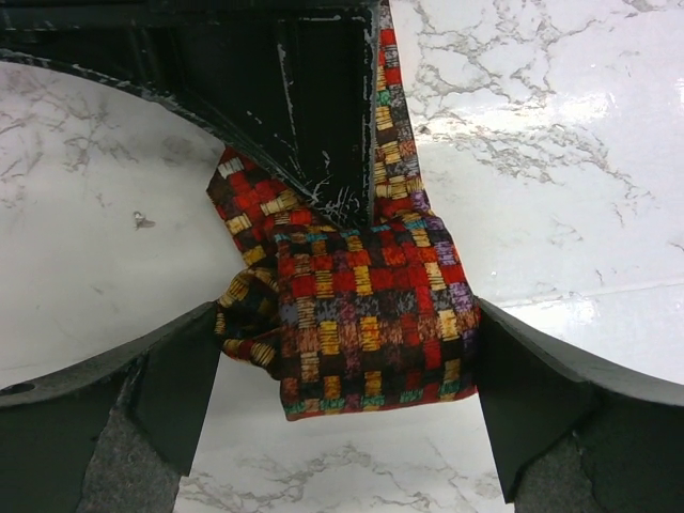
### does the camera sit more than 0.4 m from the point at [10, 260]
No.

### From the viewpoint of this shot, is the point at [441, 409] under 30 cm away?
Yes.

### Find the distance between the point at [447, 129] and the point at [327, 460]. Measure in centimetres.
Around 14.8 cm.

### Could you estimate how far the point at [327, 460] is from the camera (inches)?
Around 7.2 in.

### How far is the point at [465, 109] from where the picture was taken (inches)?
Around 6.6 in.

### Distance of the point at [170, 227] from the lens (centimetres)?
Around 17.3 cm.

